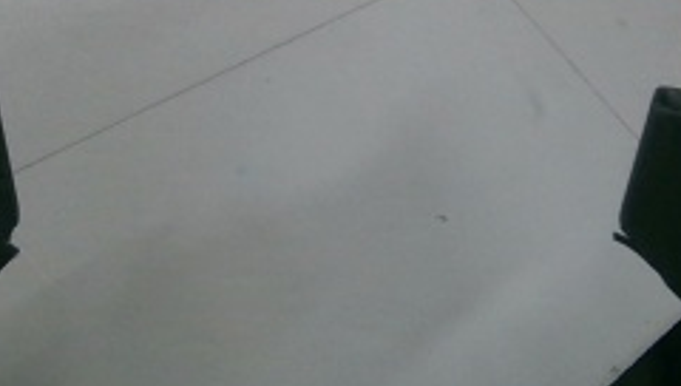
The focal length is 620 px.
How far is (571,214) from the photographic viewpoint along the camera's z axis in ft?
0.51

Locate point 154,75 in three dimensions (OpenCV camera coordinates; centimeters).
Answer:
(-4.5, -2.8, 14.4)

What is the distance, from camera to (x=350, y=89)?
15.5 centimetres

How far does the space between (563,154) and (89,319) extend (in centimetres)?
12.0

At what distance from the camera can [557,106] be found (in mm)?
169

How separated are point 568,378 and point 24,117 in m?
0.13

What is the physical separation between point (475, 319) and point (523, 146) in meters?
0.05

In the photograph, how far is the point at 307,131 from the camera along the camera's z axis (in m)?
0.15

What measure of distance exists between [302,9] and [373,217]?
60mm

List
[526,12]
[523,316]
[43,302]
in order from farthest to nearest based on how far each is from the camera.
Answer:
1. [526,12]
2. [523,316]
3. [43,302]

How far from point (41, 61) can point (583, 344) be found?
5.52 inches

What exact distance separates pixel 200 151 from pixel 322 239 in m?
0.03

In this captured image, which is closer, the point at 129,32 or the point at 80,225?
the point at 80,225

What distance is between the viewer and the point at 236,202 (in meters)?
0.14

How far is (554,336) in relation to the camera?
14.3 cm

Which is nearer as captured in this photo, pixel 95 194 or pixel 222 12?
pixel 95 194

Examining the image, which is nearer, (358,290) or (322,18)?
(358,290)

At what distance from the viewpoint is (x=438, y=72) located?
0.16 meters

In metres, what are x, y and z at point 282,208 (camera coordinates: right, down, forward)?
(-0.013, 0.003, 0.139)

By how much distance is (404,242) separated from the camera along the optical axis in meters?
0.14

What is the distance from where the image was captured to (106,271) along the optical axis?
0.407 ft

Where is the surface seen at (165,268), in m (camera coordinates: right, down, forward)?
(-0.037, 0.016, 0.127)

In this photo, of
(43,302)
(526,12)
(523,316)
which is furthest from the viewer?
(526,12)
